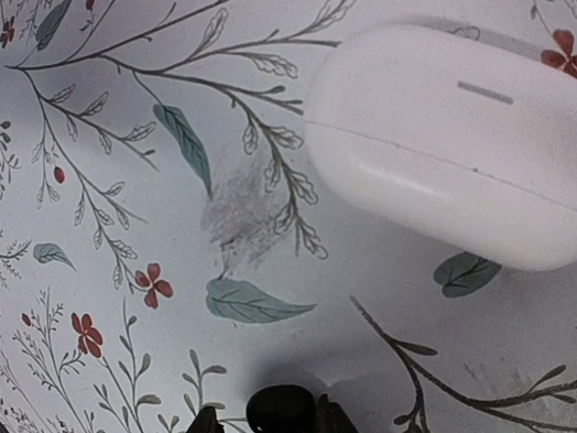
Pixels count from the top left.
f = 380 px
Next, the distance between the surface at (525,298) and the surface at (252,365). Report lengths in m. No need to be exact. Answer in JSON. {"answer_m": 0.07}
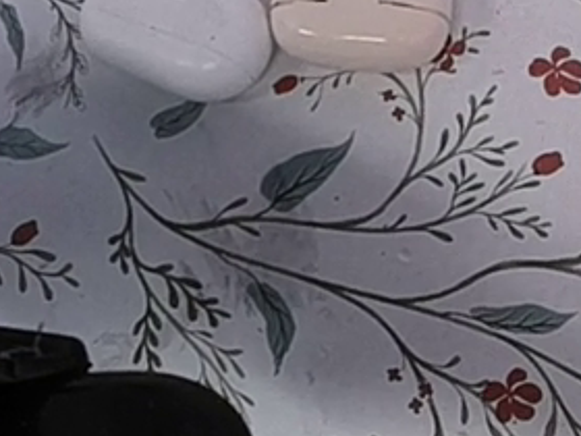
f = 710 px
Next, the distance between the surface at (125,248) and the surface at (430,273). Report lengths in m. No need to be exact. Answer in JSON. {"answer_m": 0.09}
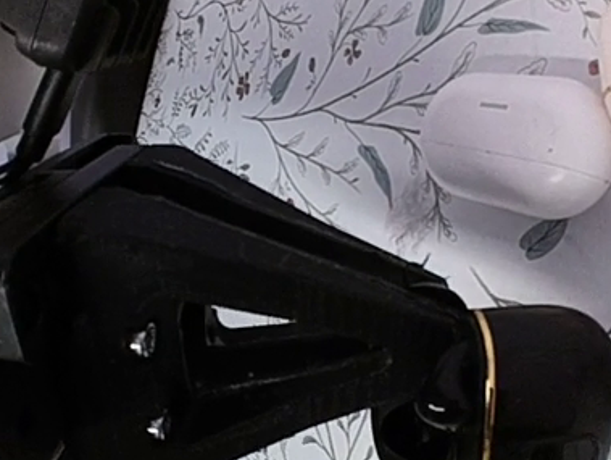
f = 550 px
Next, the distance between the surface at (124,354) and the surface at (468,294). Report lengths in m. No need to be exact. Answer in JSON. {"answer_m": 0.12}
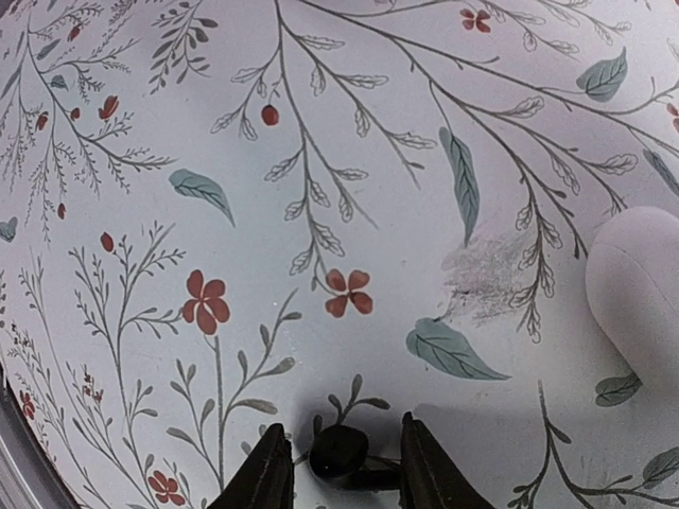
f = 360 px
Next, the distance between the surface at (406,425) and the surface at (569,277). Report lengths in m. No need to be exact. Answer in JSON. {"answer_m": 0.06}
